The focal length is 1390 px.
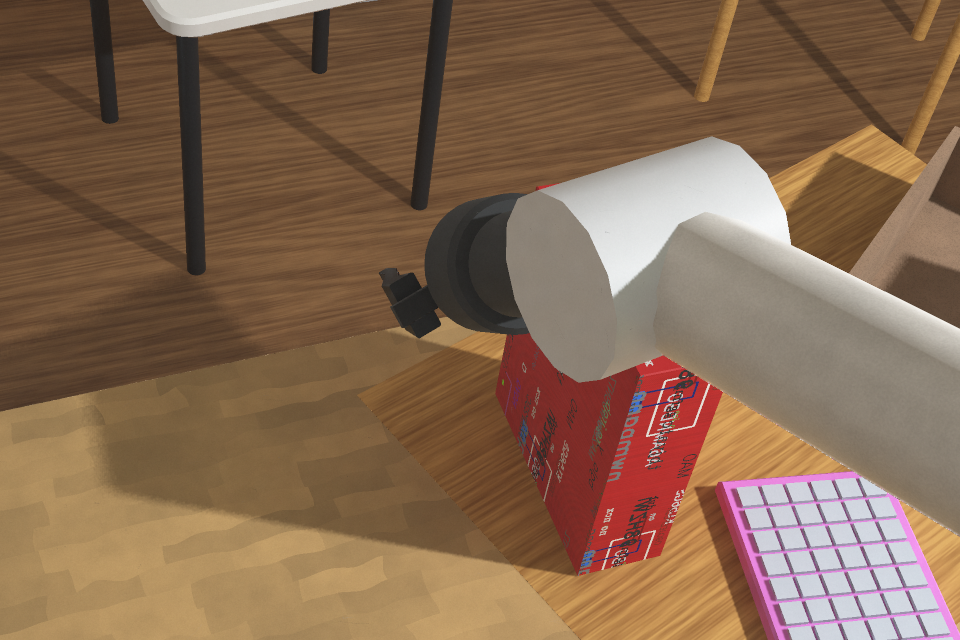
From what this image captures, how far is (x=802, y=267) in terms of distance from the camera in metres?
0.421

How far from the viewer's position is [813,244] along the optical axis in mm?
1207

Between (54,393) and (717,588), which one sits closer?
(717,588)

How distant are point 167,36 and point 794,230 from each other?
1.569 m

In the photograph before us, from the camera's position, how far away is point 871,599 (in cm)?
94.2

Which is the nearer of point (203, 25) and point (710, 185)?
point (710, 185)

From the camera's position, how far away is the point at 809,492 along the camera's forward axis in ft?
3.275

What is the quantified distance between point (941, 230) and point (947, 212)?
2.7 cm

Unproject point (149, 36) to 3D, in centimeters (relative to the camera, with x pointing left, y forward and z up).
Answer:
(58.6, 247.2, 50.3)

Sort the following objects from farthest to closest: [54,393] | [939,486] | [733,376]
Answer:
1. [54,393]
2. [733,376]
3. [939,486]

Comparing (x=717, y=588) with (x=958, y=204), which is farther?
(x=958, y=204)

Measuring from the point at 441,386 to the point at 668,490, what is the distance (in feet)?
0.715

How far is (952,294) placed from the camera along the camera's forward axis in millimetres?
1180

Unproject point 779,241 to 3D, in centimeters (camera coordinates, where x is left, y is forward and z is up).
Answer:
(-9.5, 44.0, 2.5)

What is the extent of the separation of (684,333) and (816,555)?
22.64 inches

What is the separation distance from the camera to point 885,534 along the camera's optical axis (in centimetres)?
98.1

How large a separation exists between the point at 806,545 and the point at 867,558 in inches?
1.67

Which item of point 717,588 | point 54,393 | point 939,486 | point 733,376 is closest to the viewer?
point 939,486

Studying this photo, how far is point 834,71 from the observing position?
2.650 metres

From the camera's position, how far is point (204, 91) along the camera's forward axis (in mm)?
2387

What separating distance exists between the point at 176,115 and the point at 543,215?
6.488 feet

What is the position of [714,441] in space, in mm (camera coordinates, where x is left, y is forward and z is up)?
(-175, 1042, -91)

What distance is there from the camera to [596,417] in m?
0.866
